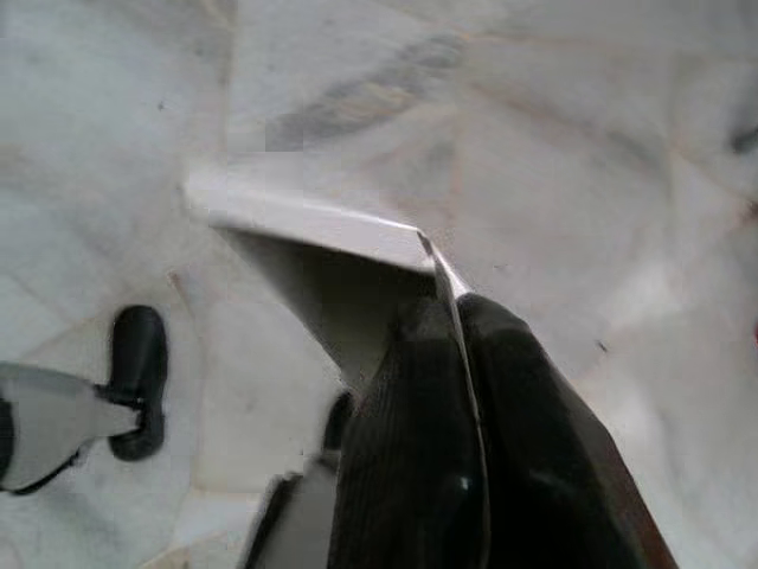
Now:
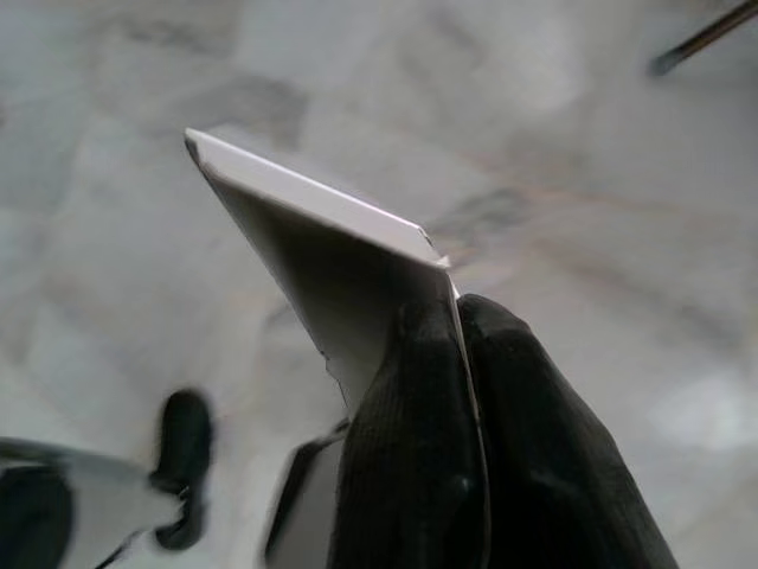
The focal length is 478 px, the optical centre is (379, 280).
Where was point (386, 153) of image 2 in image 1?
[319, 9]
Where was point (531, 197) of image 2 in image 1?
[466, 41]
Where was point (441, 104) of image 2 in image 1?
out of view
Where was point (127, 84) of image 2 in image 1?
out of view
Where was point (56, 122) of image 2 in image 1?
out of view
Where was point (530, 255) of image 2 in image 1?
[468, 96]
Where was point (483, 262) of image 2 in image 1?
[422, 105]
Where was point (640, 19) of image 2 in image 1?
out of view
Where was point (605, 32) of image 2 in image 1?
out of view
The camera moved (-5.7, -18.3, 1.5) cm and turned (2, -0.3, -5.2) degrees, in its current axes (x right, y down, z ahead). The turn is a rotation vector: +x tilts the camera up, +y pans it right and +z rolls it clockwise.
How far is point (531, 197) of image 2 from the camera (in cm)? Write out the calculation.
Same point in image 1: (466, 41)
Lens distortion: small
Corrected for the turn = (466, 41) rotated by (-2, 0.3, 5.2) degrees = (487, 70)
Parallax in y = 70 - 197 = -127 px
Pixels from centre = 70 - 280 = -210 px
Depth = (focal length * move down - pixels from centre * move ahead) / parallax = (478 * (-18.3) - (-210) * 1.5) / (-127) = (-8747.4 - (-315)) / (-127) = -8432.4 / (-127) = 66.4 cm
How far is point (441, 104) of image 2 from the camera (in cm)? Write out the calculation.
Same point in image 1: out of view, so can't triangulate
Depth: about 67.0 cm
